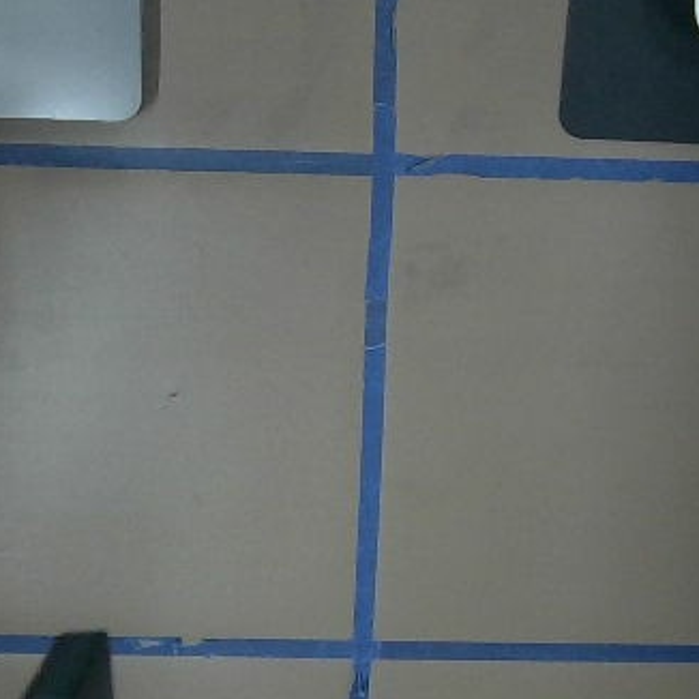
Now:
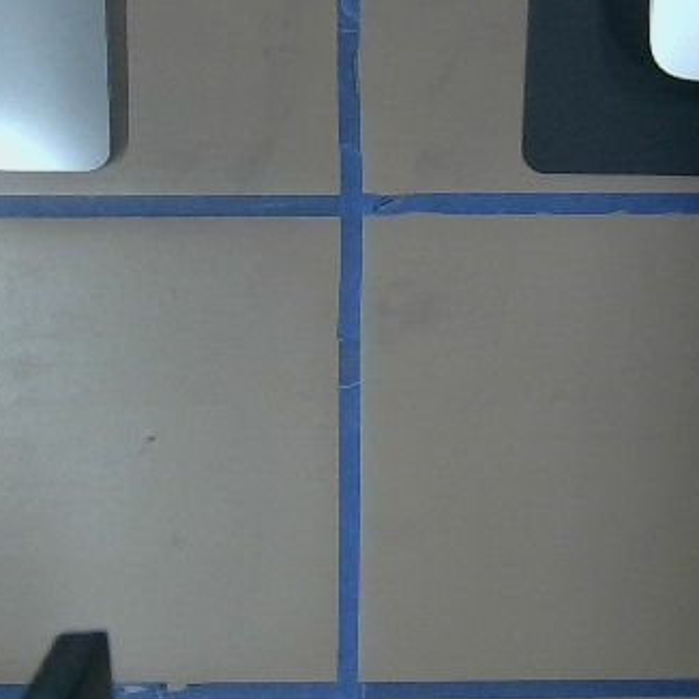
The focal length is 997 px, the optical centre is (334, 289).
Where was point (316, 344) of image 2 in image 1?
[343, 304]
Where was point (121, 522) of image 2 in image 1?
[140, 477]
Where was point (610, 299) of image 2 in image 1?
[640, 267]
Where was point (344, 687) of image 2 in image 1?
[359, 645]
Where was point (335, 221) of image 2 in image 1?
[367, 181]
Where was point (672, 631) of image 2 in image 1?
[685, 598]
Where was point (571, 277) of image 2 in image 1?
[602, 244]
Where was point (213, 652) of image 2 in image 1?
[229, 609]
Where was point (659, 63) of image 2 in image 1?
out of view
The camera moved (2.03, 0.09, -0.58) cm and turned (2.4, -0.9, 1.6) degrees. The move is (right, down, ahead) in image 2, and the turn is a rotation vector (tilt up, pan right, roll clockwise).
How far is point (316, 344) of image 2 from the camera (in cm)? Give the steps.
In image 1: (343, 304)
Lens distortion: small
With the camera's turn undone = (343, 304) rotated by (-2.4, 0.9, -1.6) degrees = (360, 345)
Shift in x = 360 − 316 = 44 px
Pixels from centre = 360 − 334 = 26 px
Depth = (focal length × move right − pixels from centre × move ahead) / shift = (997 × 2.03 − 26 × (-0.58)) / 44 = (2023.91 − (-15.08)) / 44 = 2038.99 / 44 = 46.3 cm
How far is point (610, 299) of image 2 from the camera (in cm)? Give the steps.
In image 1: (640, 267)
Lens distortion: small
With the camera's turn undone = (640, 267) rotated by (-2.4, 0.9, -1.6) degrees = (657, 300)
Shift in x = 657 − 610 = 47 px
Pixels from centre = 657 − 334 = 323 px
Depth = (focal length × move right − pixels from centre × move ahead) / shift = (997 × 2.03 − 323 × (-0.58)) / 47 = (2023.91 − (-187.34)) / 47 = 2211.25 / 47 = 47.0 cm
